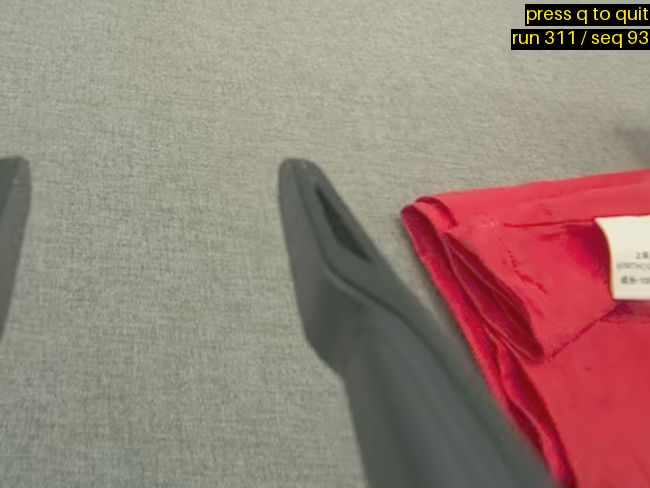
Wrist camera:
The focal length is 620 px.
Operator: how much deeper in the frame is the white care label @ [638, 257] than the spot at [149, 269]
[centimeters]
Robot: 5.5
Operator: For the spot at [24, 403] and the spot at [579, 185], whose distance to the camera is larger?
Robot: spot at [579, 185]
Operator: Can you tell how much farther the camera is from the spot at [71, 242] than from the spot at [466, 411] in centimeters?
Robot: 12.7
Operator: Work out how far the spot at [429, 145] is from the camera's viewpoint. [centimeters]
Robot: 30.3
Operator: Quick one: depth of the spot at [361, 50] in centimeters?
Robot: 33.6
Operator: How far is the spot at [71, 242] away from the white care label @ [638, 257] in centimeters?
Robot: 20.2
